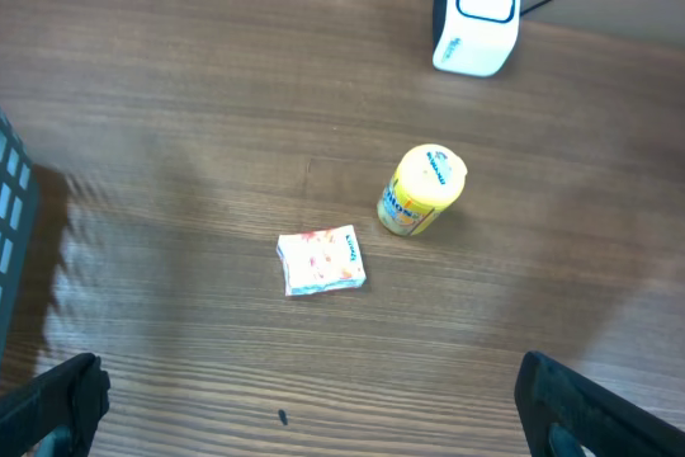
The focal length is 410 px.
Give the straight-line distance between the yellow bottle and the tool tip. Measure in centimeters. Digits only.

27.4

